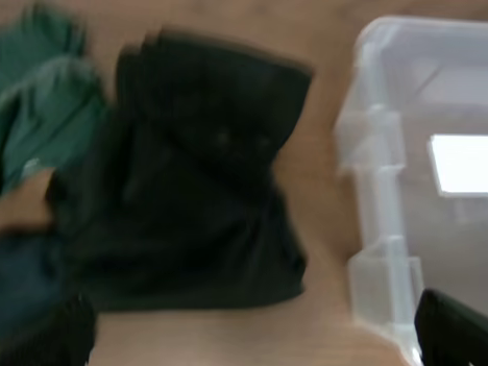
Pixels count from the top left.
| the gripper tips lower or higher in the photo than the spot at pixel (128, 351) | higher |
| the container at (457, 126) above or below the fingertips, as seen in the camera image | above |
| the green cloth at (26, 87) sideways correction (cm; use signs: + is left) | 21.8 |
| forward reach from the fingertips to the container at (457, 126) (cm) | 32.6 |
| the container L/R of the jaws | right |
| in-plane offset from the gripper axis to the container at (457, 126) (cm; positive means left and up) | -25.2, -3.9 |
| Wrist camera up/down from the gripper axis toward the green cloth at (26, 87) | up |
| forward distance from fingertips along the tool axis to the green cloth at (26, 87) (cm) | 26.9 |
